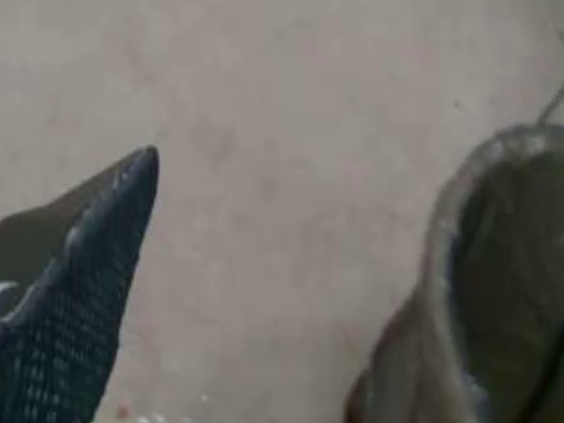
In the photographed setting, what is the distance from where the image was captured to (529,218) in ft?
1.139

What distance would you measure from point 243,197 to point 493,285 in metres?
0.298

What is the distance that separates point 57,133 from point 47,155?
0.99 inches

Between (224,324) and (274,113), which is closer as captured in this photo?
(224,324)

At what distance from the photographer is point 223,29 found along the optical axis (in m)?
0.754

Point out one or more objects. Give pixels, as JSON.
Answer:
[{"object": "trash can", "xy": [489, 413]}]

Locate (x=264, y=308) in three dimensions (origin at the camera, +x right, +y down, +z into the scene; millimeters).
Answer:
(-14, 64, 547)

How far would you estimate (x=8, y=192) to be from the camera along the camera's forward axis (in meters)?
0.536

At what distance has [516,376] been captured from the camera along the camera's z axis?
1.367 feet

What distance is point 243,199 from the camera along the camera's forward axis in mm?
610

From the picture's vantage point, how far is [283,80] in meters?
0.733

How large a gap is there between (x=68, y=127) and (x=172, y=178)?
10.3 centimetres

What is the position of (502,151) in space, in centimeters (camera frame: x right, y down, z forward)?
(12.1, -2.4, 32.3)

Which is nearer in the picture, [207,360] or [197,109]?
[207,360]

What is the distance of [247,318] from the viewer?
0.535 m

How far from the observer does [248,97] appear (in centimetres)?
69.7

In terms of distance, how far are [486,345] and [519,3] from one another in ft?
2.619
